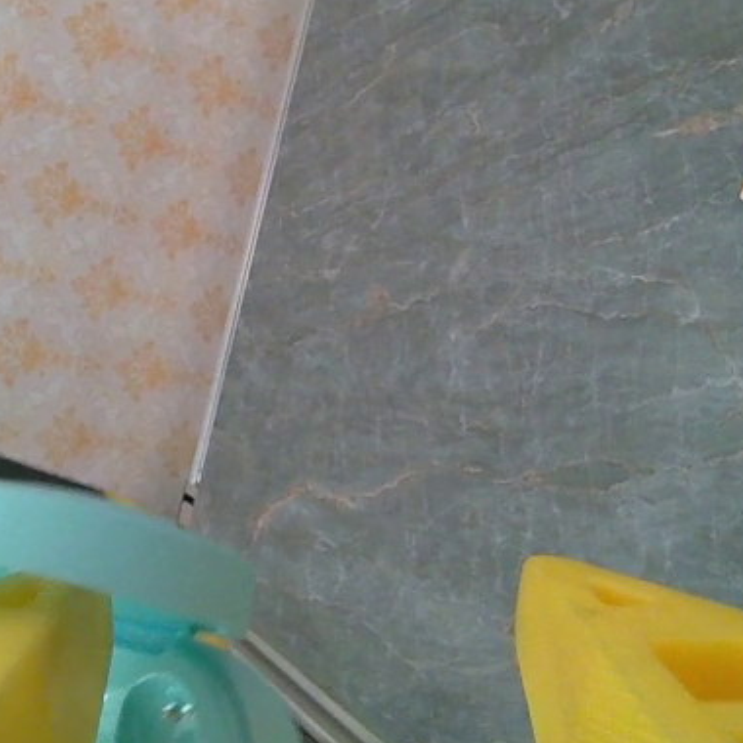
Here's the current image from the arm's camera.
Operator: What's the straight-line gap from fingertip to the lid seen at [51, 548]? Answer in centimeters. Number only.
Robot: 3.4
